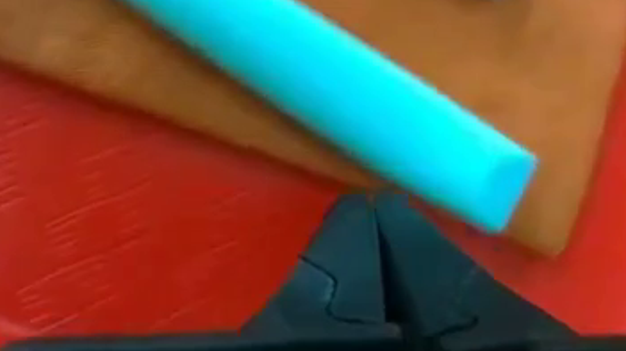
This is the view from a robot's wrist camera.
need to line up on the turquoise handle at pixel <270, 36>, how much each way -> Left by 2.0cm / up by 3.4cm
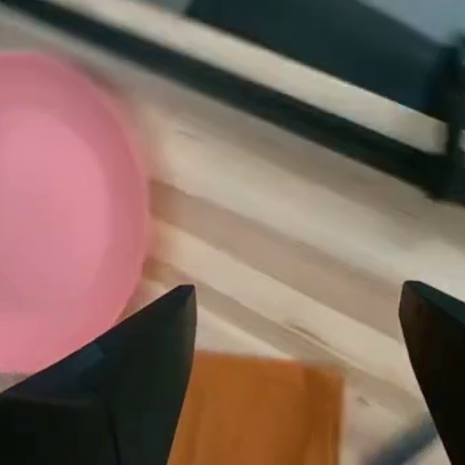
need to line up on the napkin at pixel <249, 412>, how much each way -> Left by 1.6cm / down by 16.9cm
